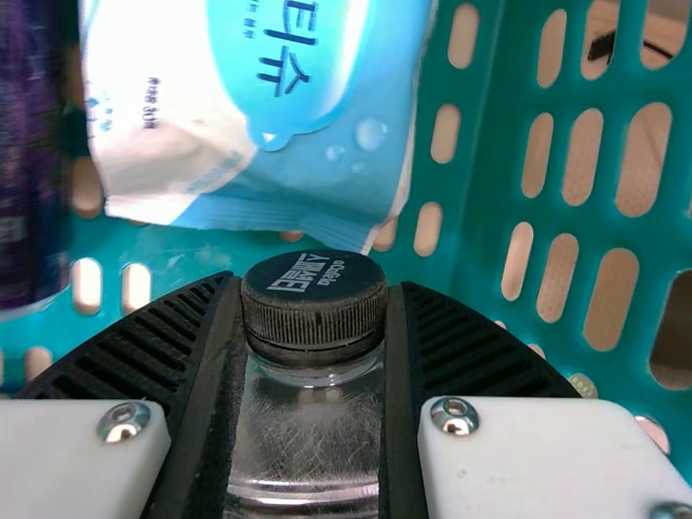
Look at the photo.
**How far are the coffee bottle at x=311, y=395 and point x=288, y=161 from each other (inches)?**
Straight line: 2.4 inches.

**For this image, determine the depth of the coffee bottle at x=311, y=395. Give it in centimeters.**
Estimated at 10.9 centimeters.

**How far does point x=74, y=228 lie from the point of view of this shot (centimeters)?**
Roughly 14.7 centimeters.

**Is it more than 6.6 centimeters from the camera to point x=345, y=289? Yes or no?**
Yes.

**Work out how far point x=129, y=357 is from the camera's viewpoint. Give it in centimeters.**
It's about 8.7 centimeters away.

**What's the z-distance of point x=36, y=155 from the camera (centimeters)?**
About 10.9 centimeters from the camera.

